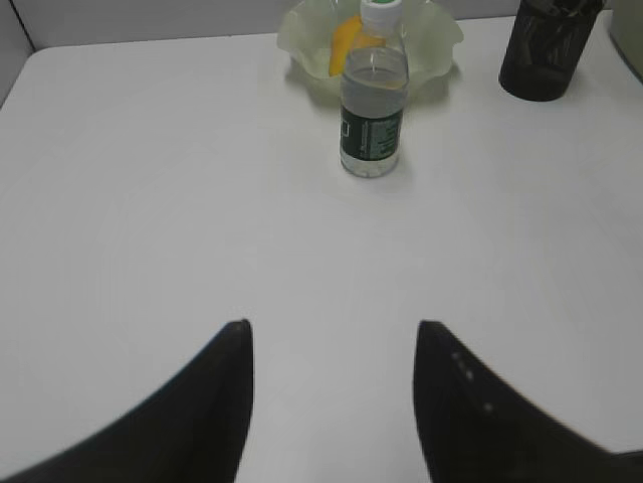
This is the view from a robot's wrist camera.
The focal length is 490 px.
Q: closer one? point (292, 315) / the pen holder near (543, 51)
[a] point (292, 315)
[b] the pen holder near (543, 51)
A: a
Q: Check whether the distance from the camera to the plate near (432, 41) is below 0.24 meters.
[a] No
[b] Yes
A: a
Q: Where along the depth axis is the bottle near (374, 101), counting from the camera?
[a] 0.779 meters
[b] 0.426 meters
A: b
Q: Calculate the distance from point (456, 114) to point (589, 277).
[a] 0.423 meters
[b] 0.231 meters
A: b
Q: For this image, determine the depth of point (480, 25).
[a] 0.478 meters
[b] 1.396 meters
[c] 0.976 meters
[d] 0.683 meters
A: d
